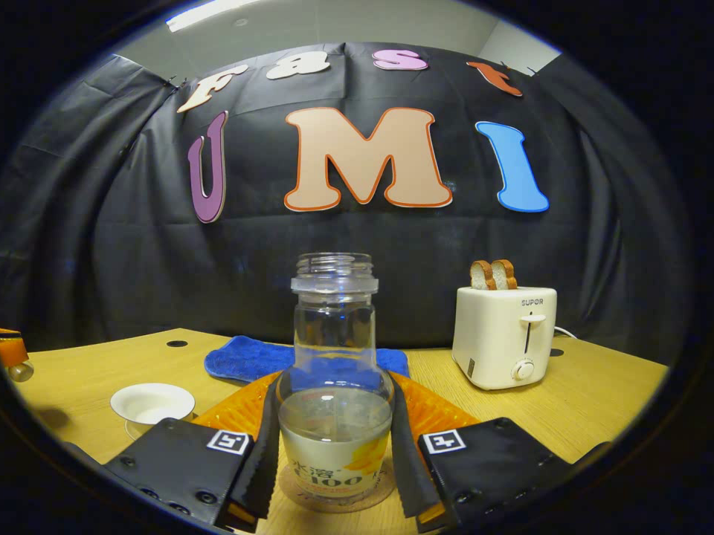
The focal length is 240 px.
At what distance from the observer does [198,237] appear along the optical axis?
607 millimetres

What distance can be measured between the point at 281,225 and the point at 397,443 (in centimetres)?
58.6

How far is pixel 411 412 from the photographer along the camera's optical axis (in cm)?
9.2

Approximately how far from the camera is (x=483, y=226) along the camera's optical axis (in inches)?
21.48

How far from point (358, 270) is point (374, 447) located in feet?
0.355

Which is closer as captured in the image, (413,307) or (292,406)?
(292,406)

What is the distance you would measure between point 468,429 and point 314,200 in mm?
584

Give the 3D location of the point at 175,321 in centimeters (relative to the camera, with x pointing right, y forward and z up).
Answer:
(-63.1, 62.9, -21.2)

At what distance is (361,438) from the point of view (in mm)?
86

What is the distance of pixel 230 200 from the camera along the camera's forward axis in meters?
0.586

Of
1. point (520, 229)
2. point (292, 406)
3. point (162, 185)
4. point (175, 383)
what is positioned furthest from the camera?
point (162, 185)

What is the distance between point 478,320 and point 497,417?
0.198m

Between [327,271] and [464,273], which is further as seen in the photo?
[464,273]

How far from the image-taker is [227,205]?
0.587 meters

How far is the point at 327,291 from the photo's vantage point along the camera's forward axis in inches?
4.08

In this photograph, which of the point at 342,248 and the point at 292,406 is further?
the point at 342,248

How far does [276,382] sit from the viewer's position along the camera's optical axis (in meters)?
0.117

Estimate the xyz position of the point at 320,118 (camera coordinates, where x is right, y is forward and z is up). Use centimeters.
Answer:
(-9.7, 55.9, 49.9)

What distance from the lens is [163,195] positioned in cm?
62.6

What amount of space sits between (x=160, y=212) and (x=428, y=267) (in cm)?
93.4

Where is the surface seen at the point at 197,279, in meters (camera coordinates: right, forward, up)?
(-0.492, 0.610, -0.038)

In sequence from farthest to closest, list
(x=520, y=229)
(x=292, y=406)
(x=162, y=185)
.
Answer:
1. (x=162, y=185)
2. (x=520, y=229)
3. (x=292, y=406)

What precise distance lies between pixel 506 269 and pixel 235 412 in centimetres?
49.4
